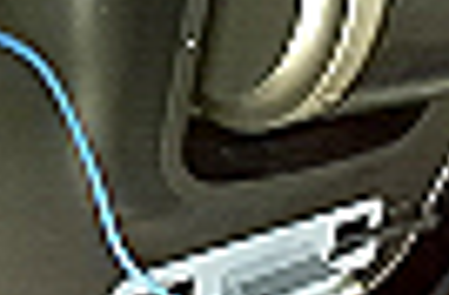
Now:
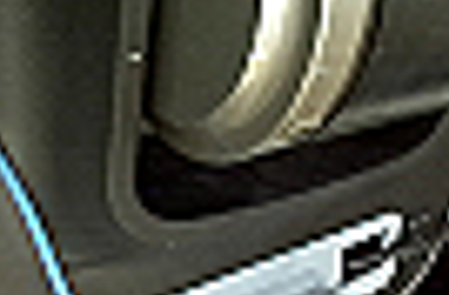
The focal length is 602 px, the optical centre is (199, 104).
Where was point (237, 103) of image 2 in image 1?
[274, 82]
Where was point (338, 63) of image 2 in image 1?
[356, 51]
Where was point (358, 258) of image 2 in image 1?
[343, 237]
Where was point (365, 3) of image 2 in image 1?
[378, 6]
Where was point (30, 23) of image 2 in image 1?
[108, 15]
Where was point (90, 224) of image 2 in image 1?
[140, 184]
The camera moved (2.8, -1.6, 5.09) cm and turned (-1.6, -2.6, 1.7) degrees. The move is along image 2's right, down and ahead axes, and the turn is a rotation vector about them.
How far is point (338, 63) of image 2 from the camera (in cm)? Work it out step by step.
In image 1: (356, 51)
Lens distortion: small
With the camera's turn undone = (356, 51) rotated by (1.6, 2.6, -1.7) degrees = (384, 28)
Shift in x = 384 − 338 = 46 px
Pixels from centre = 384 − 199 = 185 px
Depth = (focal length × move right − pixels from centre × move ahead) / shift = (602 × 2.8 − 185 × 5.09) / 46 = (1685.6 − 941.65) / 46 = 743.95 / 46 = 16.2 cm
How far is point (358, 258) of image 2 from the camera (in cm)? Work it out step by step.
In image 1: (343, 237)
Lens distortion: small
With the camera's turn undone = (343, 237) rotated by (1.6, 2.6, -1.7) degrees = (375, 216)
Shift in y = 216 − 258 = -42 px
Pixels from centre = 216 − 104 = 112 px
Depth = (focal length × move down − pixels from centre × move ahead) / shift = (602 × (-1.6) − 112 × 5.09) / (-42) = (-963.2 − 570.08) / (-42) = -1533.28 / (-42) = 36.5 cm
